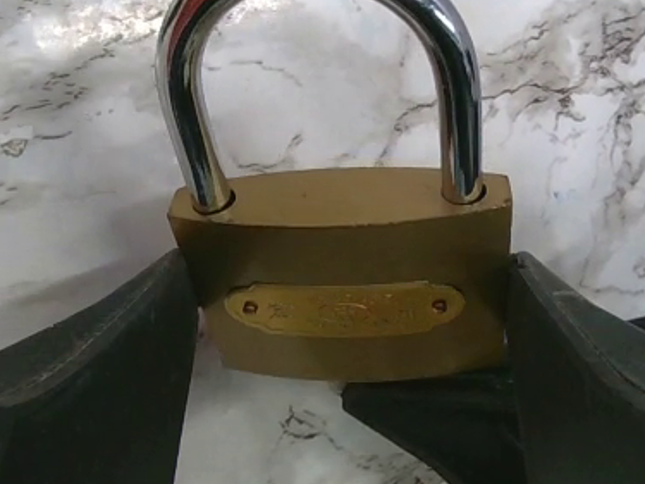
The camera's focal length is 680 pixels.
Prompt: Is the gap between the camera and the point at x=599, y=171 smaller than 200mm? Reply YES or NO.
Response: NO.

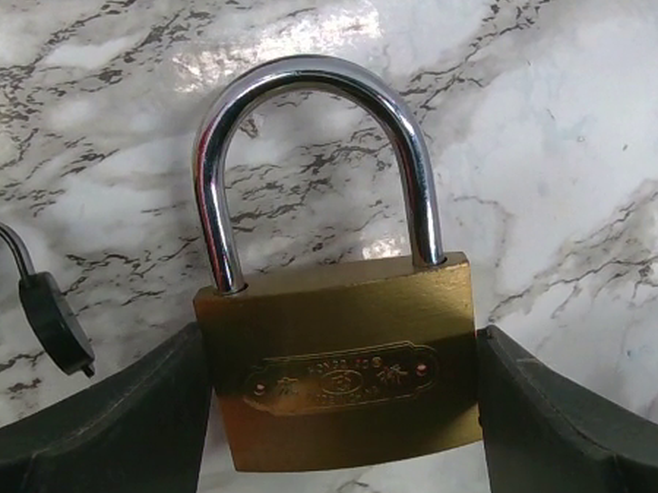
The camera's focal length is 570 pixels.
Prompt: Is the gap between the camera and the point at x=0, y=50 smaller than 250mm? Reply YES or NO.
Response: YES.

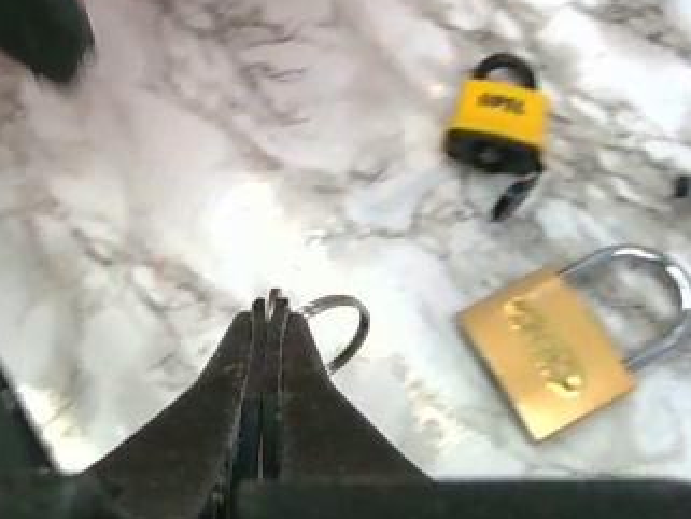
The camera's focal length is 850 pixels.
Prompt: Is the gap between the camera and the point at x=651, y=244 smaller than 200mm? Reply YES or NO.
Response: NO.

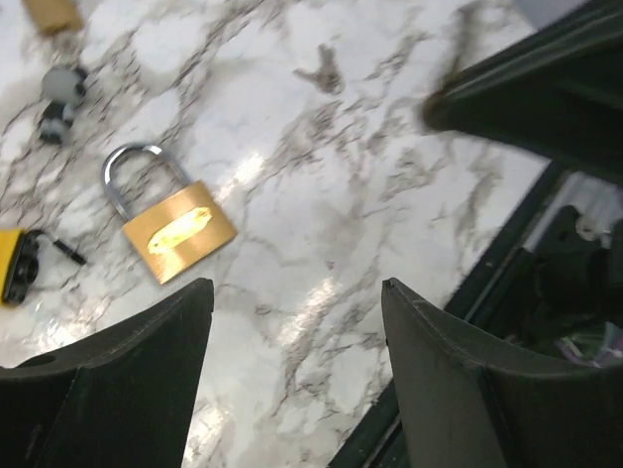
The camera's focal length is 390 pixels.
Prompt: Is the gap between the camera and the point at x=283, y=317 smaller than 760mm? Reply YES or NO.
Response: YES.

